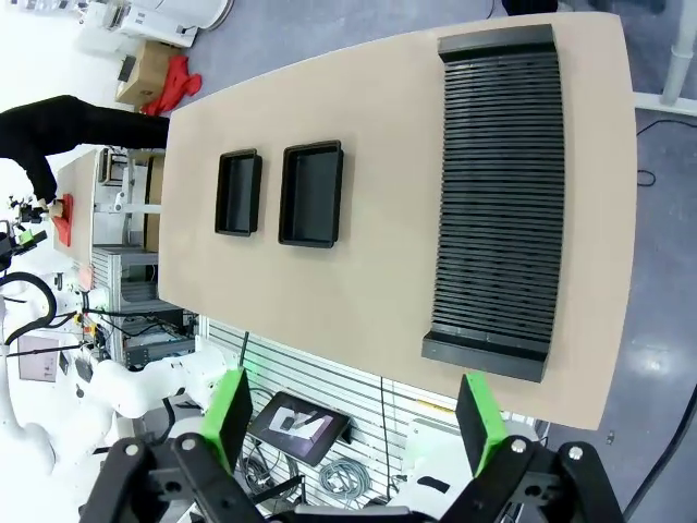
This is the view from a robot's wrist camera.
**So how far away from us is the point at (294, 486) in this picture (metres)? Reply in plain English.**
The scene depth at the point at (294, 486) is 0.891 meters.

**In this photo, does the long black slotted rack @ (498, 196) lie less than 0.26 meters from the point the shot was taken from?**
no

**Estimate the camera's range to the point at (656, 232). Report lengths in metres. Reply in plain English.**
The point at (656, 232) appears at a camera distance of 1.028 meters.

